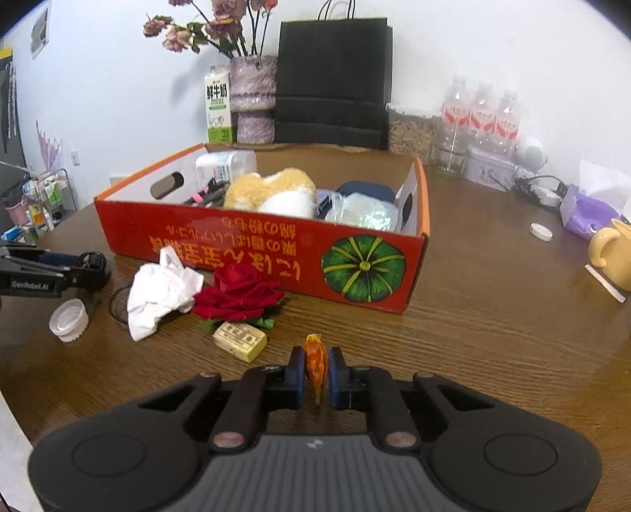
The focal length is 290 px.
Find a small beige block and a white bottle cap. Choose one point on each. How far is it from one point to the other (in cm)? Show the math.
Small beige block: pixel (241, 341), depth ≈ 18.8 cm
White bottle cap: pixel (69, 319), depth ≈ 19.2 cm
Gap across the image ≈ 17.1 cm
Depth gap = 19.2 - 18.8 = 0.4 cm
Total distance = √(gap across the image² + depth gap²) = √(17.1² + 0.4²) = 17.1 cm
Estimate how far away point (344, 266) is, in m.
0.21
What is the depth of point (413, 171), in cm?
32.5
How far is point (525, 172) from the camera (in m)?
0.52
